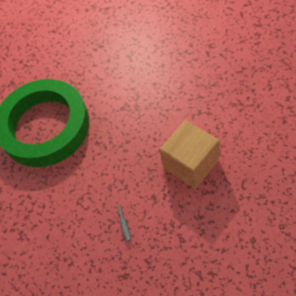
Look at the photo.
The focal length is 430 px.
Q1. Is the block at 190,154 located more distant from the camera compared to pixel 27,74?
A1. No

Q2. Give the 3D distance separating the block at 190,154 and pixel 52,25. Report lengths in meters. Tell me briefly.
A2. Taking depth into account, the block at 190,154 and pixel 52,25 are 0.312m apart.

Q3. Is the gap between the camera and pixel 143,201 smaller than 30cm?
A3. No

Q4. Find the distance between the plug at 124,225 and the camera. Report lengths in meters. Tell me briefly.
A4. The plug at 124,225 lies at roughly 0.447m from the camera.

